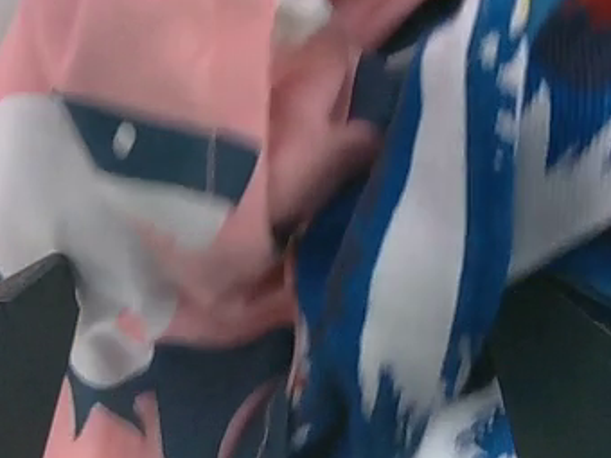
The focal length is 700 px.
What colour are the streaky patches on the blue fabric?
The streaky patches on the blue fabric are white.
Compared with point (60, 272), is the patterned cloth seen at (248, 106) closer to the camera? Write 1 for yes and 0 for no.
1
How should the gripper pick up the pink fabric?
Pinch a loose fold gently.
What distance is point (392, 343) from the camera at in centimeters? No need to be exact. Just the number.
12
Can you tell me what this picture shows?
It is a blurry close-up of crumpled patterned fabric, one part pink with white and dark shapes and another part blue and white, with dark gripper parts at the edges.
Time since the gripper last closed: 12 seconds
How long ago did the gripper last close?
The gripper last closed 12 seconds ago.
